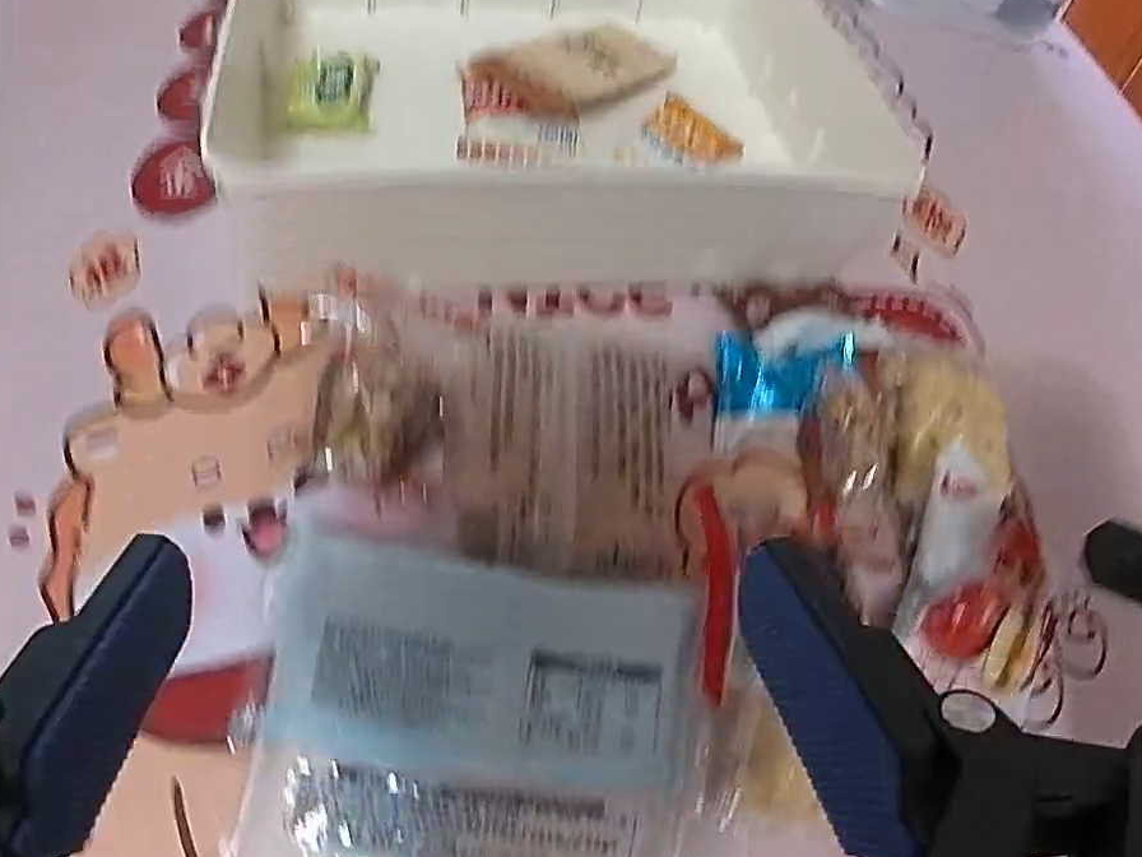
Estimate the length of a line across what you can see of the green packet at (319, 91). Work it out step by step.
Physical span ≈ 4.5 cm
Edges: (286, 91), (370, 91)
Span in the image = 370 - 286 = 84 px
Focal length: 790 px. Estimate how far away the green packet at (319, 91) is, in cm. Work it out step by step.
Distance = focal length · physical span / span in the image = 790 · 4.5 / 84 = 42.3 cm
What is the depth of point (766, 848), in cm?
22.6
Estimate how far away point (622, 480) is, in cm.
26.3
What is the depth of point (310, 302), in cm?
34.5
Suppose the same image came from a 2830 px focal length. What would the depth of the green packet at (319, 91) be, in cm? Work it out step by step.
Distance = focal length · physical span / span in the image = 2830 · 4.5 / 84 = 151.6 cm
